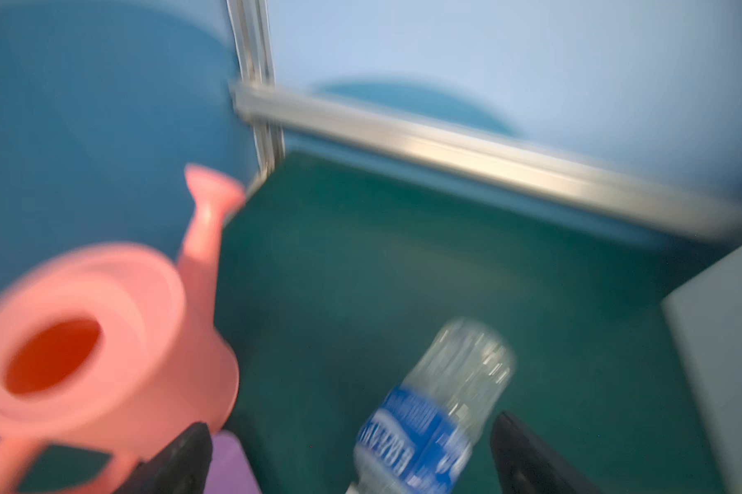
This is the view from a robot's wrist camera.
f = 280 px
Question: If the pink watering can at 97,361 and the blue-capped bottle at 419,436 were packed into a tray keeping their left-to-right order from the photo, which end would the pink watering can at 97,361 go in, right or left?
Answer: left

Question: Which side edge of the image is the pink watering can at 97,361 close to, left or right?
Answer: left

